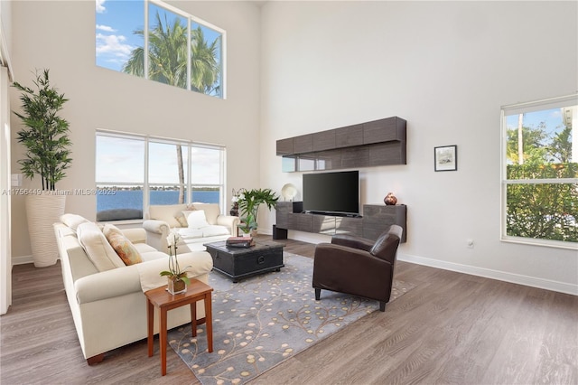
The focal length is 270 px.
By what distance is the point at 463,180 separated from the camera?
3.92 m

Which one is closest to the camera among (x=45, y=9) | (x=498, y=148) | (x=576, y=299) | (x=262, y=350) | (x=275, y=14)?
(x=262, y=350)

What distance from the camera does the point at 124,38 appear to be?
538 cm

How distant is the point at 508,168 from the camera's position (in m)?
3.67

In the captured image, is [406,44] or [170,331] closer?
[170,331]

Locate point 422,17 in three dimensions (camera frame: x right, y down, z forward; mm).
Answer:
(2109, -2766, 4352)

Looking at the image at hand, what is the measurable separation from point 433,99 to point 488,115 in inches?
31.4

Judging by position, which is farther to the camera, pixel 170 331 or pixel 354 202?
pixel 354 202

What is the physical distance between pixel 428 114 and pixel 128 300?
4506 millimetres

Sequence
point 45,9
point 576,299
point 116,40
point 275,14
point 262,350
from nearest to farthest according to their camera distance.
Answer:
point 262,350 < point 576,299 < point 45,9 < point 116,40 < point 275,14

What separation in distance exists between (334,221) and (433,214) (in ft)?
5.46

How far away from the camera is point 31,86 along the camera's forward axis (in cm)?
439

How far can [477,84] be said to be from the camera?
3.80 meters

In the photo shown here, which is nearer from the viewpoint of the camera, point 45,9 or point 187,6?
point 45,9

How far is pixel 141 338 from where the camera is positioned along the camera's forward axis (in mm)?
2061

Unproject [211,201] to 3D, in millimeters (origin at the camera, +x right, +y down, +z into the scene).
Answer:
(-1856, 228, 6609)

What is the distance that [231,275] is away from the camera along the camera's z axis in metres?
3.44

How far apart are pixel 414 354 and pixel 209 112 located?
6041mm

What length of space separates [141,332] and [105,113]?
177 inches

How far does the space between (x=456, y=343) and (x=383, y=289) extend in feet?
2.23

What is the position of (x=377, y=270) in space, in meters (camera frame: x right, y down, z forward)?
(0.85, 0.75, 2.63)

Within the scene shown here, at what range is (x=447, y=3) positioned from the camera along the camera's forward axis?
13.3 feet

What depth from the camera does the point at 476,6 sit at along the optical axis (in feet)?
12.4
